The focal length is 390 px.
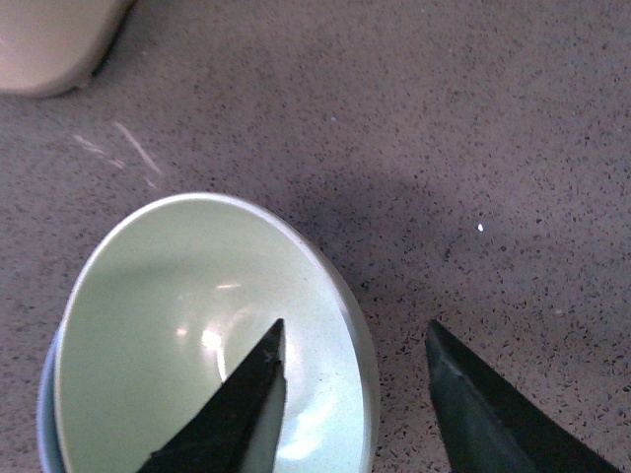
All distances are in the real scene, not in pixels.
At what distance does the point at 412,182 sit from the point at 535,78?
9.5cm

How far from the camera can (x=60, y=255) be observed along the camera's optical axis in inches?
9.08

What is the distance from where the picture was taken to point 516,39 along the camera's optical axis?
0.752 ft

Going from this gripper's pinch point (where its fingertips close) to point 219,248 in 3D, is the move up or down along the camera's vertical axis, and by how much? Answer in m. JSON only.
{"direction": "up", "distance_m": 0.019}

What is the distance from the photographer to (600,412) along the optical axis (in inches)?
6.72

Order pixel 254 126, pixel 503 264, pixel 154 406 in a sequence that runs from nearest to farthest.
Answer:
1. pixel 154 406
2. pixel 503 264
3. pixel 254 126

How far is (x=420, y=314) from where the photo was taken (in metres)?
0.193

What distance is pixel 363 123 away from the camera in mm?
227

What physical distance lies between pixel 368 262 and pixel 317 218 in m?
0.037

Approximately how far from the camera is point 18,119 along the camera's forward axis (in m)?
0.263

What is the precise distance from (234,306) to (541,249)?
155 millimetres

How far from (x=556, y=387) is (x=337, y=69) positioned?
0.207 metres

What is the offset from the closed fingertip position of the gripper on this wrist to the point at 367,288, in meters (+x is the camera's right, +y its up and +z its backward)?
(0.018, -0.001, -0.100)

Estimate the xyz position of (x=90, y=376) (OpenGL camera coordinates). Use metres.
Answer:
(-0.088, -0.053, -0.152)

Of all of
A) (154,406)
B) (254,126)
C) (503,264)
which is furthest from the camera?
(254,126)

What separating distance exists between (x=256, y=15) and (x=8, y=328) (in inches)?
9.68

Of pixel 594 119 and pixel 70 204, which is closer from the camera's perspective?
pixel 594 119

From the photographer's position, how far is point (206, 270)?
0.182 metres

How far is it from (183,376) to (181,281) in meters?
0.046

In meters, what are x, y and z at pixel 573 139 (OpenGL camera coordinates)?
(0.137, 0.054, -0.207)

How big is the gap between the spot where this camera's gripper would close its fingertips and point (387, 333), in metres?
0.099

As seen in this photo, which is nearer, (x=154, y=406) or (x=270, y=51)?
(x=154, y=406)

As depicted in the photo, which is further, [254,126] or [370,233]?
[254,126]

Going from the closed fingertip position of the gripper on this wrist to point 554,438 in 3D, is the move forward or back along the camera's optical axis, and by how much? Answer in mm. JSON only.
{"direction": "back", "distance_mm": 37}

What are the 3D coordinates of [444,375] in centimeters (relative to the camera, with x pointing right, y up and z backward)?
(2.9, -3.0, -8.7)

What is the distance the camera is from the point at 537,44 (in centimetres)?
22.6

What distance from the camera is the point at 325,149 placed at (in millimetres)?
225
